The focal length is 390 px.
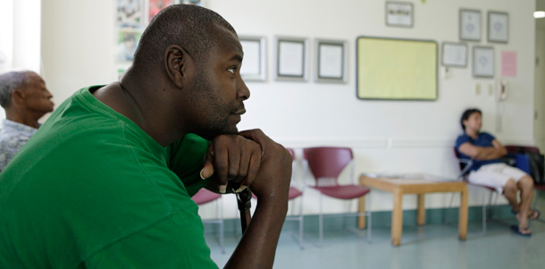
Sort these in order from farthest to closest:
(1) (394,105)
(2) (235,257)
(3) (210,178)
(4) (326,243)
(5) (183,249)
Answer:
(1) (394,105)
(4) (326,243)
(3) (210,178)
(2) (235,257)
(5) (183,249)

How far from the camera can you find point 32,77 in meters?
2.30

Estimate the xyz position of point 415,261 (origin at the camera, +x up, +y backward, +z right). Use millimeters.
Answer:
(-1054, -3270, 1191)

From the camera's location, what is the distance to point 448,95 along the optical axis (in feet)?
15.3

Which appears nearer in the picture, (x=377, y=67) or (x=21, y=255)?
(x=21, y=255)

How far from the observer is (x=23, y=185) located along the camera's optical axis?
1.90 feet

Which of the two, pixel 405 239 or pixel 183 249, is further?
pixel 405 239

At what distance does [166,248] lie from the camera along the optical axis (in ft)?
1.77

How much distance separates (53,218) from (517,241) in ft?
14.5

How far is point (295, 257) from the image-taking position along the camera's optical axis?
3318 millimetres

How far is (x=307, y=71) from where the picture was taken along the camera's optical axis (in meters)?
4.19

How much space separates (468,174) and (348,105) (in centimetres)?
159

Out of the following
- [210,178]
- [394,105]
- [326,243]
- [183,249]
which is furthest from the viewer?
[394,105]

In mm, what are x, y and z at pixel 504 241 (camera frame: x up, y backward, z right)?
(-1059, -3889, 2291)

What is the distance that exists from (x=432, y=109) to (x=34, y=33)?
4.09 m

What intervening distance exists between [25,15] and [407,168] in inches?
158

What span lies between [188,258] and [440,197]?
15.3ft

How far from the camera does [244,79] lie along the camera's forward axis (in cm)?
405

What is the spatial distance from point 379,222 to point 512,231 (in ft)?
4.62

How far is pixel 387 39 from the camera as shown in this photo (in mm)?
4418

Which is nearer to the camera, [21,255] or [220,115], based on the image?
[21,255]

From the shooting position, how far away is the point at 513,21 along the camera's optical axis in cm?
496

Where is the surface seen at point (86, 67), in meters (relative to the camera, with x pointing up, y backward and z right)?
(0.64, -3.73, -1.77)
